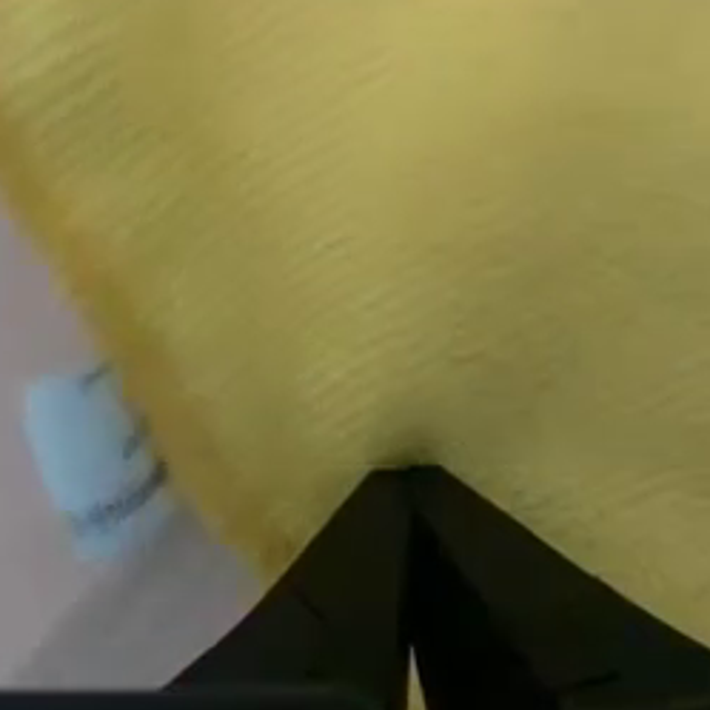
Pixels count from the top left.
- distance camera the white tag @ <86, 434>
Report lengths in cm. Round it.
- 11 cm
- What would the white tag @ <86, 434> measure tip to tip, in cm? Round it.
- 2 cm
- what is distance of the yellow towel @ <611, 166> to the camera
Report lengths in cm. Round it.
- 10 cm
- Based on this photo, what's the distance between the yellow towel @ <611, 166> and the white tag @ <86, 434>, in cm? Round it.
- 7 cm
